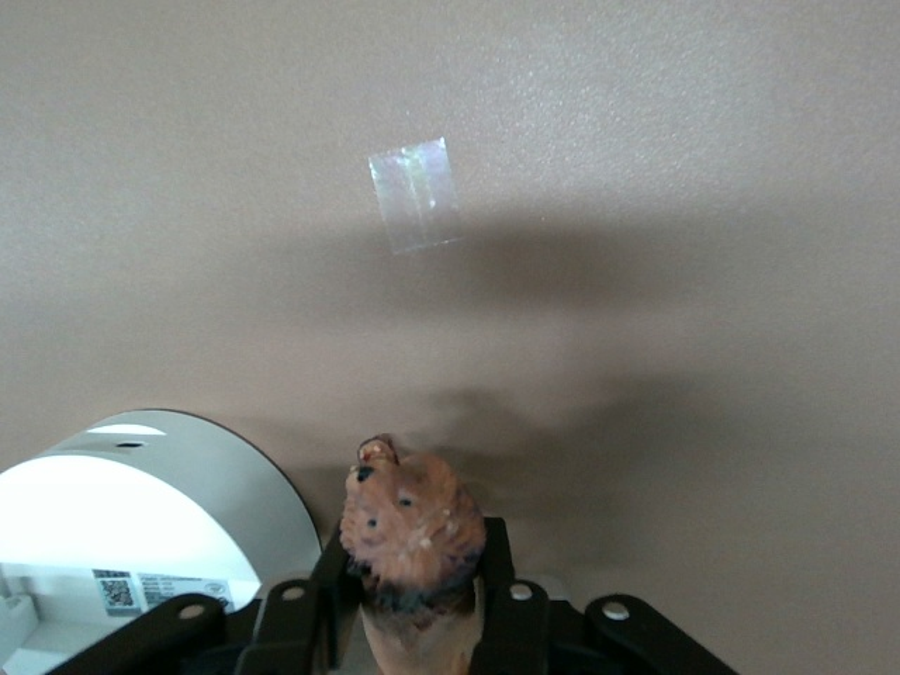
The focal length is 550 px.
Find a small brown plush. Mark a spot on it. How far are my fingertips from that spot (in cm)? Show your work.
Where the fingertips would meet: pixel (420, 549), depth ≈ 16.4 cm
Small brown plush: pixel (411, 523), depth ≈ 12.8 cm
Forward = object depth − fingertip depth = 12.8 − 16.4 = -3.6 cm
Right of the fingertips ≈ 0.0 cm
Down from the fingertips ≈ -2.0 cm
Distance = √(forward² + right² + down²) = √((-3.6)² + 0.0² + (-2.0)²) = 4.1 cm
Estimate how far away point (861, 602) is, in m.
0.174
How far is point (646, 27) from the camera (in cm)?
14.1
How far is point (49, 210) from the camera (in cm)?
18.2
